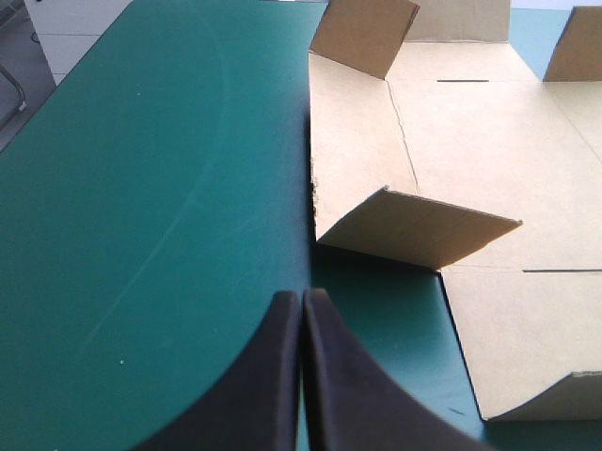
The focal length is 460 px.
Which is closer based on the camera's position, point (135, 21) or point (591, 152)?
point (591, 152)

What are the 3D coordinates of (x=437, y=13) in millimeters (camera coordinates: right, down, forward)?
(187, -251, 623)

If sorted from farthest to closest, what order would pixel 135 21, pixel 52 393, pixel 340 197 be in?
pixel 135 21
pixel 340 197
pixel 52 393

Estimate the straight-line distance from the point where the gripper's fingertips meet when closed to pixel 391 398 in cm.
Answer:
5.1

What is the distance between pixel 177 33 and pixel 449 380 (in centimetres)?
51.5

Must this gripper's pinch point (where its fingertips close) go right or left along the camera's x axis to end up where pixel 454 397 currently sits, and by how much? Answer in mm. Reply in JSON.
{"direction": "right", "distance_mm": 87}

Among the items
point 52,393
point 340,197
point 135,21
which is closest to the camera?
point 52,393

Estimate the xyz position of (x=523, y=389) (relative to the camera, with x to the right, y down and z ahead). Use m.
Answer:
(0.130, 0.108, 0.271)

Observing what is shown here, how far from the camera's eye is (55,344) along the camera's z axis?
0.926 feet

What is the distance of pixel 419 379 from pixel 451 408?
0.022 m

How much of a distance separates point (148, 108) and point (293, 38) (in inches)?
8.70

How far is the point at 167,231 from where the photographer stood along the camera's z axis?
0.351 meters

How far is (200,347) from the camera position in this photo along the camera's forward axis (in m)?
0.283

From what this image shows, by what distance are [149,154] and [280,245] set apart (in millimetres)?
158

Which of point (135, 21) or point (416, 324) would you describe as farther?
point (135, 21)

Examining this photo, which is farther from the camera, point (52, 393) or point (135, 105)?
point (135, 105)

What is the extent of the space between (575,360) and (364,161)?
22.1cm

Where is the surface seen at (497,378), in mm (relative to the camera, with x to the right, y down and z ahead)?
(117, 103, 275)

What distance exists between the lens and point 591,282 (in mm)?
330

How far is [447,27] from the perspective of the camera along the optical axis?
62.3 centimetres

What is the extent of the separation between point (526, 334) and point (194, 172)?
27.8 centimetres

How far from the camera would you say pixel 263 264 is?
330 millimetres

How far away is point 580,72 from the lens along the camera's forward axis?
541 millimetres

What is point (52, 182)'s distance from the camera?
1.269 ft

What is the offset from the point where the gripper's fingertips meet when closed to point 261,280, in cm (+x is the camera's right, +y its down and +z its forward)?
(-2.6, 2.3, 20.1)

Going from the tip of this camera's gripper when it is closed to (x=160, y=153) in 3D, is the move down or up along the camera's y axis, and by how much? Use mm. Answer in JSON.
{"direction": "up", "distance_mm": 76}

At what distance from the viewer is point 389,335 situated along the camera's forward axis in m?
0.292
